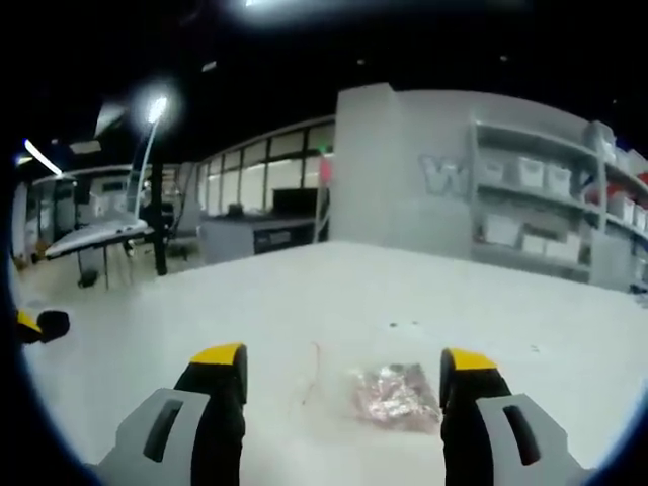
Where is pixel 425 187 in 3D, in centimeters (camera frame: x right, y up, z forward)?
(115.7, 83.9, 257.5)

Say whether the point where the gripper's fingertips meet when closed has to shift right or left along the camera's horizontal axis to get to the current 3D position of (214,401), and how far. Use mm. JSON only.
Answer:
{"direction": "left", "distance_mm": 54}

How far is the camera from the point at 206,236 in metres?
2.458

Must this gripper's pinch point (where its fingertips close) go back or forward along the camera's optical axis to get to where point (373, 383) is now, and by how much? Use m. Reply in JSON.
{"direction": "forward", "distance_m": 0.036}

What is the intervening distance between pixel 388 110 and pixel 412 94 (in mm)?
469

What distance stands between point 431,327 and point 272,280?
1.124ft

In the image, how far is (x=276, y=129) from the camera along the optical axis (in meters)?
3.767

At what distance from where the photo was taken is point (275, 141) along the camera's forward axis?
3926 millimetres

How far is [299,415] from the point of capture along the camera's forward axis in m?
0.140

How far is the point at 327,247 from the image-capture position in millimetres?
912

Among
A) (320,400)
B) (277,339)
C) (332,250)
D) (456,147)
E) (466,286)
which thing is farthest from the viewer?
(456,147)

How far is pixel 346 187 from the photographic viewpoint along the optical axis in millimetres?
3001

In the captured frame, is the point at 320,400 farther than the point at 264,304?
No

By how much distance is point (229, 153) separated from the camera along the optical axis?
4497 mm

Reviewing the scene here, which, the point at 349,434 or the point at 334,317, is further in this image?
the point at 334,317

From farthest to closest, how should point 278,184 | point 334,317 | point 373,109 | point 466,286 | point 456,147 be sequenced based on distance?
point 278,184
point 373,109
point 456,147
point 466,286
point 334,317

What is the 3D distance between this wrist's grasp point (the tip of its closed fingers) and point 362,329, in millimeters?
177

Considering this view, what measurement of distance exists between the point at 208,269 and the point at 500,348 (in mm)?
646

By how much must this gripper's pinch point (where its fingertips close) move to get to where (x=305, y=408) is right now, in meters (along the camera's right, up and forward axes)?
(-0.040, -0.082, 0.022)

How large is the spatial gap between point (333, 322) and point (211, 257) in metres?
2.748

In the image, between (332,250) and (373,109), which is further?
(373,109)

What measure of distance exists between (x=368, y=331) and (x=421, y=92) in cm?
332.9

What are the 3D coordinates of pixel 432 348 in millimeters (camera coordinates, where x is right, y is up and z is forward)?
(124, -127, 240)

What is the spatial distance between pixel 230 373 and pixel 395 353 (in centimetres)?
21.5

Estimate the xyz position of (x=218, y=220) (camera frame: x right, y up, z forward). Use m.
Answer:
(-1.471, 0.385, 2.331)

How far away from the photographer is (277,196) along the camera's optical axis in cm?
357.3

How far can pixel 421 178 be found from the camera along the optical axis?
2.577 meters
